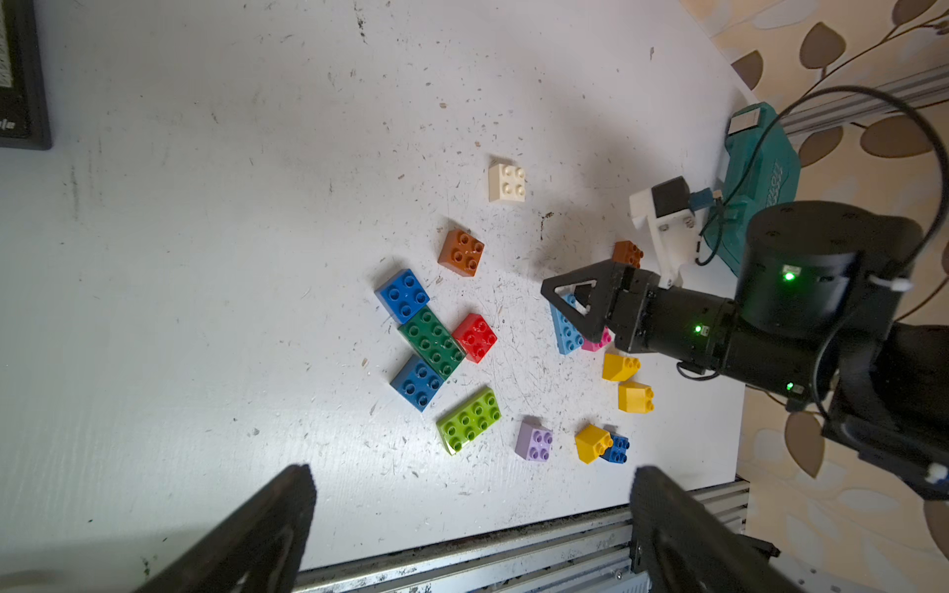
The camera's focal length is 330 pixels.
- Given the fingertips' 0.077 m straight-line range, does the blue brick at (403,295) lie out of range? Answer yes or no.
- Yes
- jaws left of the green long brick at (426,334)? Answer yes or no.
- No
